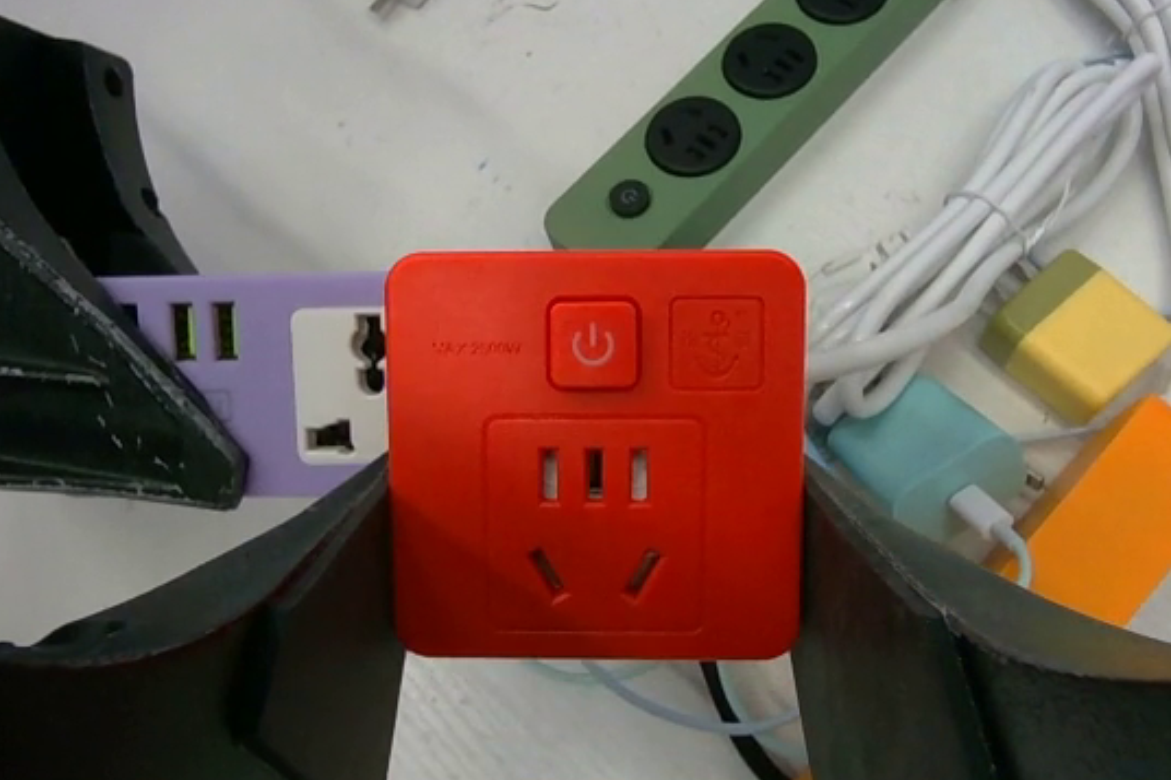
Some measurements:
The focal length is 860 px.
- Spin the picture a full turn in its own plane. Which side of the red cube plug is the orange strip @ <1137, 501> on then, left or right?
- Right.
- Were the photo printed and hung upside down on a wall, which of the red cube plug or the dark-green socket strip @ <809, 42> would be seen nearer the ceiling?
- The red cube plug.
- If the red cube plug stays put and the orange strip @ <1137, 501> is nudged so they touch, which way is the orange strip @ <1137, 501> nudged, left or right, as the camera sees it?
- Left.
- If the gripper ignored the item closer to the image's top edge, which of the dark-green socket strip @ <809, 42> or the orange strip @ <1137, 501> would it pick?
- The orange strip.
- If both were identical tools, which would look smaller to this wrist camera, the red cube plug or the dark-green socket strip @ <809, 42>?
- The dark-green socket strip.
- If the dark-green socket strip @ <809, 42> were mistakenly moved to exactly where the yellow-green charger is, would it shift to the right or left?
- Right.
